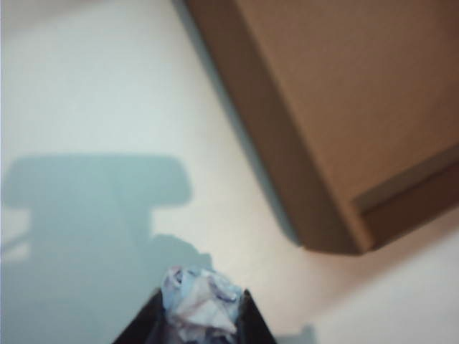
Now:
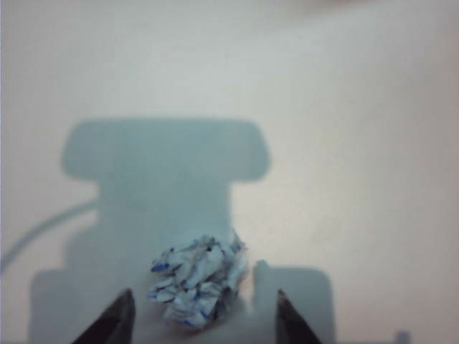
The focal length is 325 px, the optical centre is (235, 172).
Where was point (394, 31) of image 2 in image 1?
[354, 326]
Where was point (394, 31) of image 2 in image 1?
[353, 326]
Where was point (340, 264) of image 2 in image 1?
out of view
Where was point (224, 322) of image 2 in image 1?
out of view
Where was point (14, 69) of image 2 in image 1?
out of view
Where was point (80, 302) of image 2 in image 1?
out of view
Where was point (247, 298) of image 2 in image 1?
out of view
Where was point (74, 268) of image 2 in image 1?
out of view
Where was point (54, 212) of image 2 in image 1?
out of view
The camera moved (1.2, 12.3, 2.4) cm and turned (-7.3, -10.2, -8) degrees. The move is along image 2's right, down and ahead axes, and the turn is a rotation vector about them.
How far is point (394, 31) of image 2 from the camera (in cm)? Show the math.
Same point in image 1: (354, 326)
Lens distortion: small
With the camera's turn undone = (354, 326) rotated by (7.3, 10.2, 8) degrees = (395, 307)
Disparity in y = 307 - 31 = 276 px
Pixels from centre = 307 - 172 = 135 px
Depth = (focal length * move down - pixels from centre * move ahead) / disparity = (325 * 12.3 - 135 * 2.4) / 276 = (3997.5 - 324) / 276 = 3673.5 / 276 = 13.3 cm
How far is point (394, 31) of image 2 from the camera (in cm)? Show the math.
Same point in image 1: (353, 326)
Lens distortion: small
With the camera's turn undone = (353, 326) rotated by (7.3, 10.2, 8) degrees = (394, 307)
Disparity in y = 307 - 31 = 276 px
Pixels from centre = 307 - 172 = 135 px
Depth = (focal length * move down - pixels from centre * move ahead) / disparity = (325 * 12.3 - 135 * 2.4) / 276 = (3997.5 - 324) / 276 = 3673.5 / 276 = 13.3 cm
